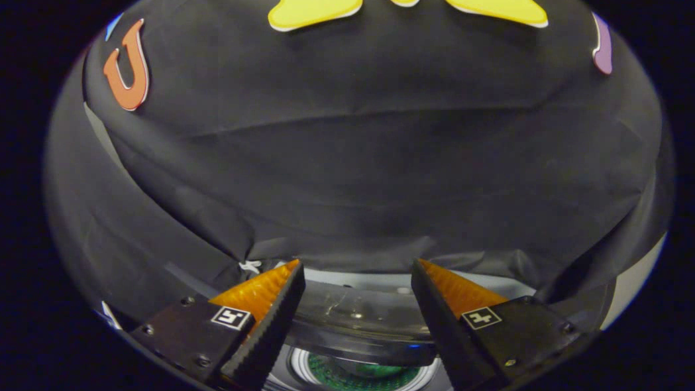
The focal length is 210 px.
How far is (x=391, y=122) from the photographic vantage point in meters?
0.296

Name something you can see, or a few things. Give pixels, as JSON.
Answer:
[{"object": "clear lid", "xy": [356, 311]}]

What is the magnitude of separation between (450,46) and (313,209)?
1.314 ft

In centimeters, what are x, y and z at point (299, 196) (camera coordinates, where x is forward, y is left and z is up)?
(41.4, 9.5, -0.3)

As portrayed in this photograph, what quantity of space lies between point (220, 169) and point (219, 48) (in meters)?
0.299

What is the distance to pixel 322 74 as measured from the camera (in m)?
0.249

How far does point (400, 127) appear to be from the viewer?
11.73 inches

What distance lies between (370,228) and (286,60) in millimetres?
367

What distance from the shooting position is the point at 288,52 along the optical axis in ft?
0.723

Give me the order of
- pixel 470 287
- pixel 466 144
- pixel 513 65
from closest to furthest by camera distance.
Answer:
pixel 470 287 < pixel 513 65 < pixel 466 144

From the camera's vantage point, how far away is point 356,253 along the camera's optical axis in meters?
0.393

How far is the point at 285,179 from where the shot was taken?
1.299 feet

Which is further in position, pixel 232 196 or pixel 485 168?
pixel 232 196

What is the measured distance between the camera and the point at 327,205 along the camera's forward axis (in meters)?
0.416

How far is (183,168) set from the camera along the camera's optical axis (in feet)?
1.379

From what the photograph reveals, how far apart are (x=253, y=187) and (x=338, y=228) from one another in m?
0.207

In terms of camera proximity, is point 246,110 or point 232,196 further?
point 232,196

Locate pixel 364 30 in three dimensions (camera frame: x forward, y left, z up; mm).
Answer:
(183, -15, 230)
